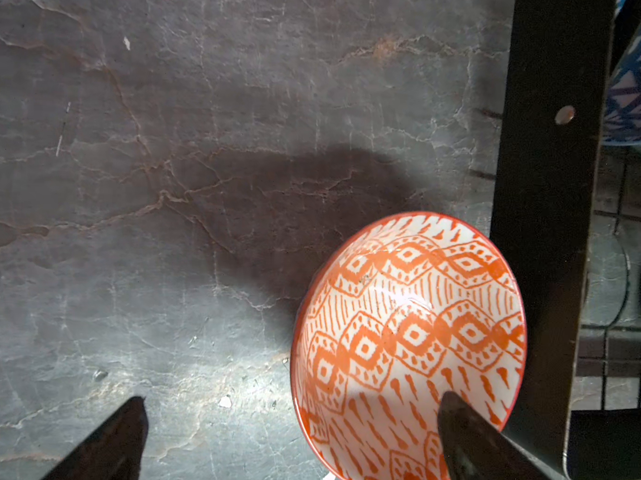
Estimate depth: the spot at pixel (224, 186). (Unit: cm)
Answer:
16.5
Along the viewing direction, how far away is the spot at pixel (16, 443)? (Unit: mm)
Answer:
139
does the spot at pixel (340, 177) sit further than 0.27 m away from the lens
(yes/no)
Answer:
no
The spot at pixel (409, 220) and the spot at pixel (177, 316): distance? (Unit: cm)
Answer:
12.4
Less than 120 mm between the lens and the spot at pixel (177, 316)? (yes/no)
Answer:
no
